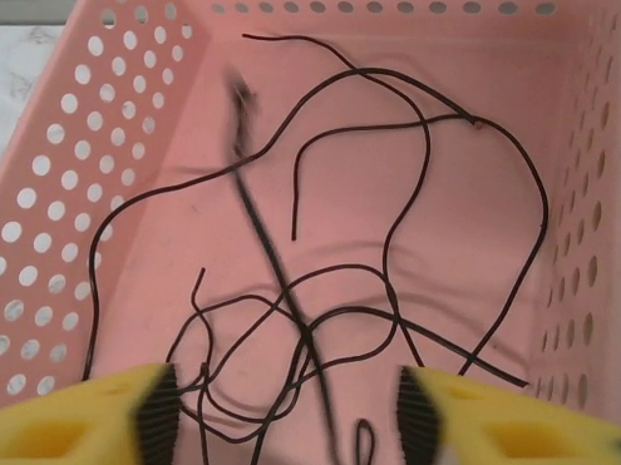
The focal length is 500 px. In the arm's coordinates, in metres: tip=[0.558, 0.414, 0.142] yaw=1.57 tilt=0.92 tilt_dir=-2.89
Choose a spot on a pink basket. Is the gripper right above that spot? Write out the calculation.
Pink basket: pixel (24, 272)
Going straight down, the gripper lands at: (382, 406)
Error right in the image: about -0.142 m
Error up in the image: about 0.053 m
Image right, in the arm's axes = (cos(yaw), sin(yaw)) = (cos(1.57), sin(1.57)) = (0.001, 1.000)
Image up, in the arm's axes = (-sin(yaw), cos(yaw)) = (-1.000, 0.001)
Move = error right * image right + error up * image up = -0.142 * (0.001, 1.000) + 0.053 * (-1.000, 0.001) = (-0.053, -0.142) m
Target = tip + move = (0.558, 0.414) + (-0.053, -0.142) = (0.505, 0.272) m
Length of the move = sqrt((-0.053)^2 + (-0.142)^2) = 0.152 m
Lined up (within 0.02 m)? 0.152 >= 0.02, so no
